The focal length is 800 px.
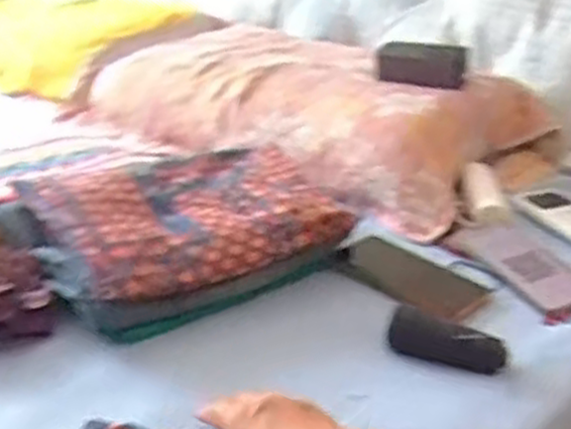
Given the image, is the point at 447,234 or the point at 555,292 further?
the point at 447,234

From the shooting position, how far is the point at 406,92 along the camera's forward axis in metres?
1.080

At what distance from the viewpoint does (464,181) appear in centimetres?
108.9

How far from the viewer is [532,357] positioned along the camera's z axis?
28.59 inches

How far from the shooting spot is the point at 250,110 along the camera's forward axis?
114.4cm

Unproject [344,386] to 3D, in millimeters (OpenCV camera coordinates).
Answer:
(51, 150, 688)

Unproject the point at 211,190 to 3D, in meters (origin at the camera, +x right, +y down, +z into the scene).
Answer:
(-0.079, -0.026, 0.860)

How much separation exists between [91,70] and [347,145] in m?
0.532

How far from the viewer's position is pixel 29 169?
960 millimetres

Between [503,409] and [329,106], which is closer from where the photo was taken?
[503,409]

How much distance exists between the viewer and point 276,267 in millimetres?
794

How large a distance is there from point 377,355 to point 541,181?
517mm

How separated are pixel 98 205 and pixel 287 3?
97.9cm

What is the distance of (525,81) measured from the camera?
3.823ft

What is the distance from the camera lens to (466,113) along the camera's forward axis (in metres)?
1.121

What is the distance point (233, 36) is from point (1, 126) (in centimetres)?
42.6

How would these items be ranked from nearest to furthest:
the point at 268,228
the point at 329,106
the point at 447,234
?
1. the point at 268,228
2. the point at 447,234
3. the point at 329,106

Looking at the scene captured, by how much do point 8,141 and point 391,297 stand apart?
798mm

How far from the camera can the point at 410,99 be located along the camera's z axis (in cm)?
106.1

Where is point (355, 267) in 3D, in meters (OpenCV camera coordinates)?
(0.075, 0.057, 0.850)

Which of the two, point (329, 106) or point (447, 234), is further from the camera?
point (329, 106)

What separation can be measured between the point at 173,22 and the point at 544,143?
0.732 meters

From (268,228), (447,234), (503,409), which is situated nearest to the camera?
(503,409)
